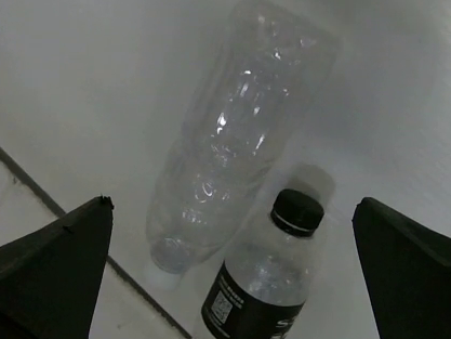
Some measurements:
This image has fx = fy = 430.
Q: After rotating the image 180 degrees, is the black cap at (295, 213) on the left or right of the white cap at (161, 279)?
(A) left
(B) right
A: (A)
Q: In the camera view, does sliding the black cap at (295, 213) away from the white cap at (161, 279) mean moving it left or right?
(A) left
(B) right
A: (B)
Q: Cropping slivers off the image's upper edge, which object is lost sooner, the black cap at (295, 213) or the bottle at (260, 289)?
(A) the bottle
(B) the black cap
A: (B)
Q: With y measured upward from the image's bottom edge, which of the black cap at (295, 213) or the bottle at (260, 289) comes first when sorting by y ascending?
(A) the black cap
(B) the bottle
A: (B)
